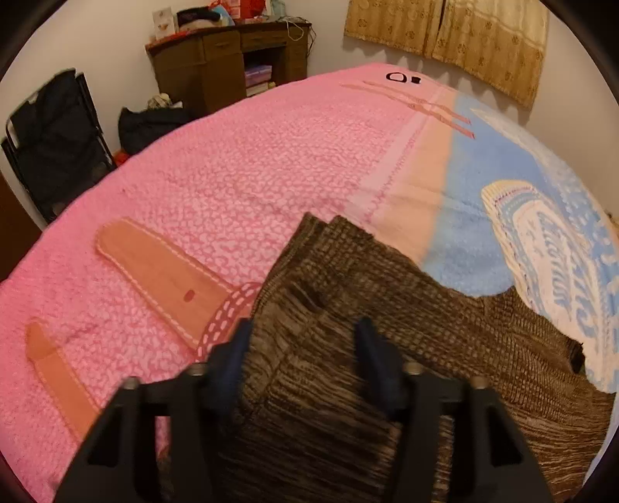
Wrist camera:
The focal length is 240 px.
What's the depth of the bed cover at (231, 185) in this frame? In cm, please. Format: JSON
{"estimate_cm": 15.7}
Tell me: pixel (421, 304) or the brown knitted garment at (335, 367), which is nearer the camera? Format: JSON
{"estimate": "brown knitted garment at (335, 367)"}
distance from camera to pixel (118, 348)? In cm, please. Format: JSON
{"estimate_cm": 9.2}
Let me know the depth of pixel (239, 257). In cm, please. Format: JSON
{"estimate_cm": 12.4}
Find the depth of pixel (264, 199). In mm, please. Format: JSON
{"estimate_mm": 150}
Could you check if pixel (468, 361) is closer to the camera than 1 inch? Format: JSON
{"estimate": false}
